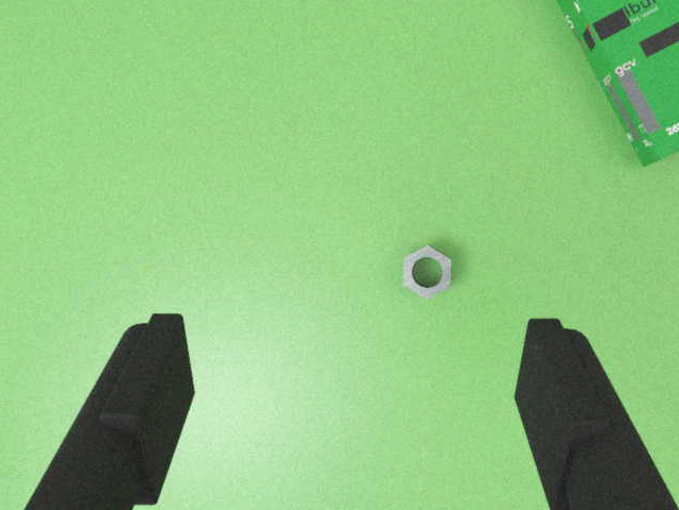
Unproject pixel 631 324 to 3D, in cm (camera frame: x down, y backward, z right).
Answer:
(2.8, -24.0, 11.7)

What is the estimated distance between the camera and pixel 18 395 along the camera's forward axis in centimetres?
29.9

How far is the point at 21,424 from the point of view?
299 mm

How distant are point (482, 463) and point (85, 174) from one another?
22.3 centimetres

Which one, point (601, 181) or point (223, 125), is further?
point (223, 125)

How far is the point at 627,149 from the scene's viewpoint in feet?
0.782

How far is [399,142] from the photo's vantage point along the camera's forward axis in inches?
10.12

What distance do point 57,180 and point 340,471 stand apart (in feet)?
0.624

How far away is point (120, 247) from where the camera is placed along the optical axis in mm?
286

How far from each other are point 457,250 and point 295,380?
0.092 meters

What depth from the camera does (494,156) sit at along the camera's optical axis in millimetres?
249

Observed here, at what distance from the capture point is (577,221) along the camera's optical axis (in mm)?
243

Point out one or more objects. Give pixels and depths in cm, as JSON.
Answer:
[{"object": "nut", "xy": [415, 284], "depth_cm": 24.7}]

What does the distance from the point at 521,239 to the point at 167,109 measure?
169 mm

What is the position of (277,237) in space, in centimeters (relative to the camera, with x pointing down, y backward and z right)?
(-0.8, -26.9, -2.8)

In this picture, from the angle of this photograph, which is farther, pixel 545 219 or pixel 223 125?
pixel 223 125

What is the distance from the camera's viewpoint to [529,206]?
24.7cm
